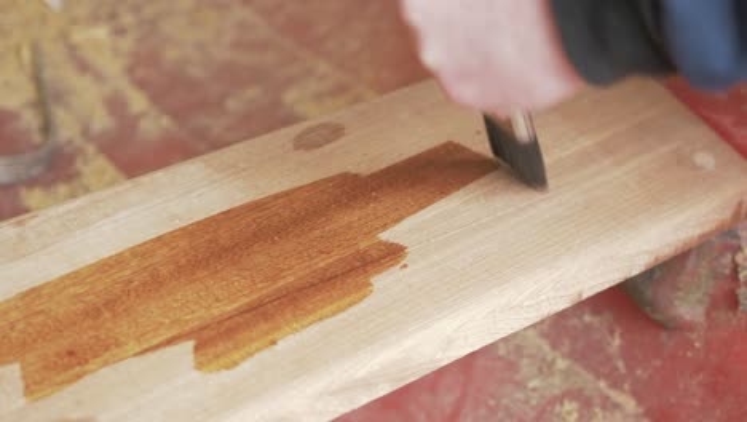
What is the depth value of the paintbrush @ (519, 147) in m? Roughly is fine. Tell me briefly.
Close to 0.82 m.

